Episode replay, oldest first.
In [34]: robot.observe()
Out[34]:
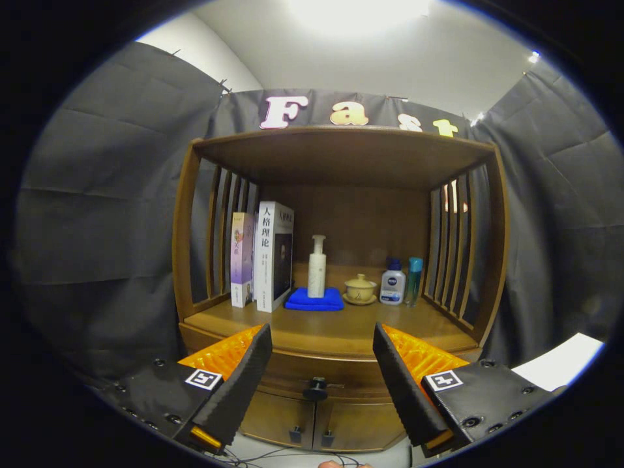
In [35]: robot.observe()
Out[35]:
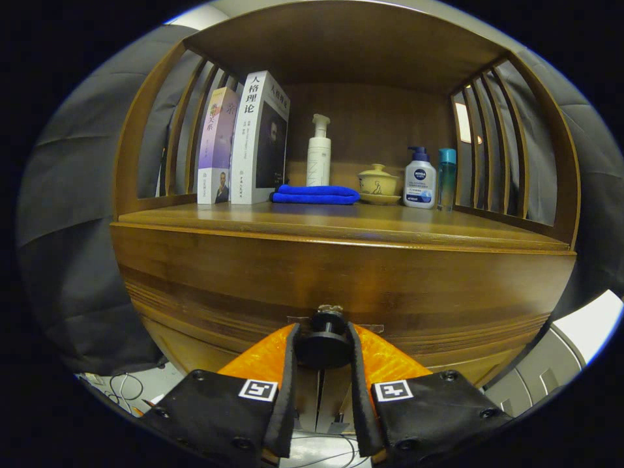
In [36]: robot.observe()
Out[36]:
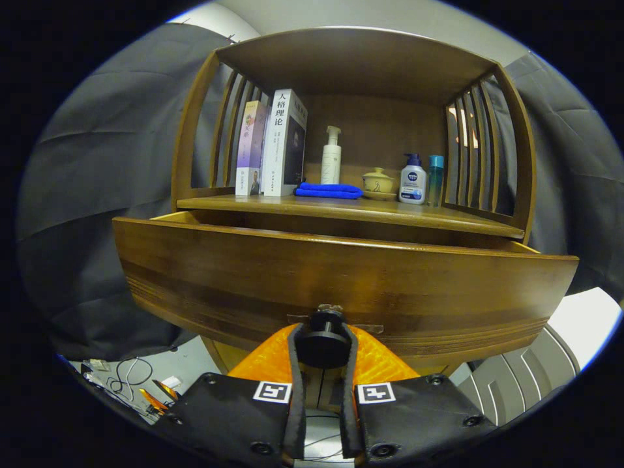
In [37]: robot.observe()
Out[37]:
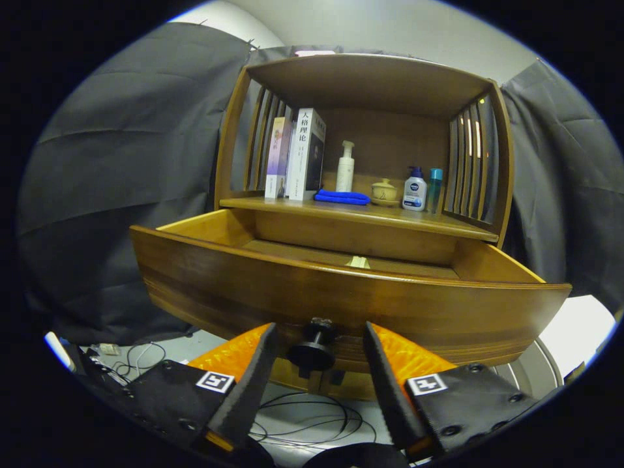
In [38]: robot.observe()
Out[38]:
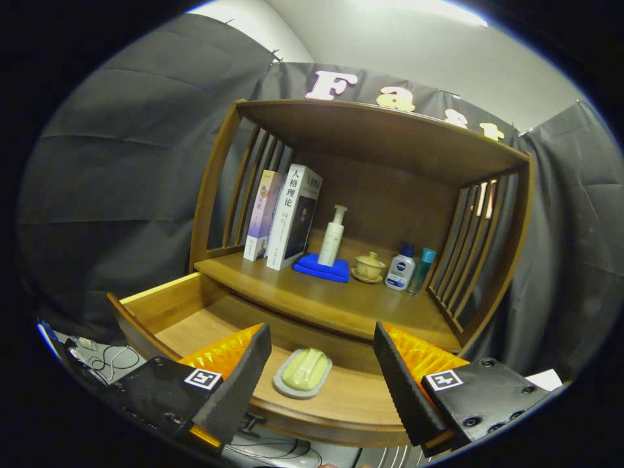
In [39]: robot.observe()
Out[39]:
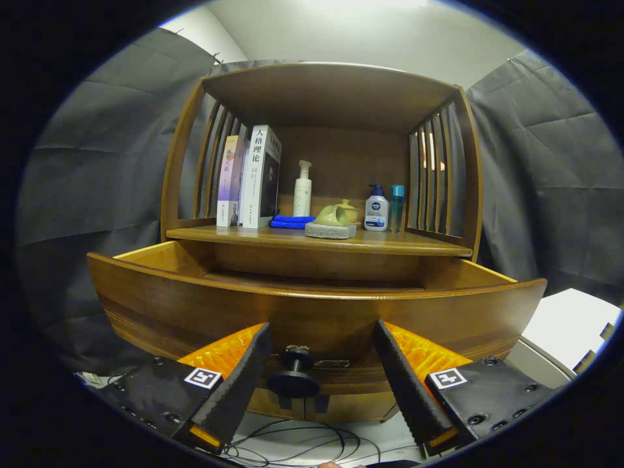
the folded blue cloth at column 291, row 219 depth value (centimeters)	48.5
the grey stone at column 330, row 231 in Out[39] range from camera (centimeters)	33.4
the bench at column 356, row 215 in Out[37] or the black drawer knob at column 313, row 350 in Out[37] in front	black drawer knob
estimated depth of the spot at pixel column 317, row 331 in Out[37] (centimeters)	14.1
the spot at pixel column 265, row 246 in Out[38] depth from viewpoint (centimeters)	52.4
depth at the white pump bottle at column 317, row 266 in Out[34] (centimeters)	51.5
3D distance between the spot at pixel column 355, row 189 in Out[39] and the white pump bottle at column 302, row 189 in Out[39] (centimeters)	17.9
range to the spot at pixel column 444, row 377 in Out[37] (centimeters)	5.4
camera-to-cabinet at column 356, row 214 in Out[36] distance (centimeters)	24.8
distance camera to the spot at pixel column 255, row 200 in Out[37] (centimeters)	43.2
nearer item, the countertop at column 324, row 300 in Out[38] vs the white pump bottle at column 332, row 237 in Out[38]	countertop
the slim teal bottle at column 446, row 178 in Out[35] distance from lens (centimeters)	32.8
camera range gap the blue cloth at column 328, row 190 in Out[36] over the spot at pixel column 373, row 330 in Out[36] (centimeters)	27.2
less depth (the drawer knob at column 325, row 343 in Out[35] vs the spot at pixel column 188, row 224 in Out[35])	drawer knob at column 325, row 343 in Out[35]
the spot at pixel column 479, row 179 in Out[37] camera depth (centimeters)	34.5
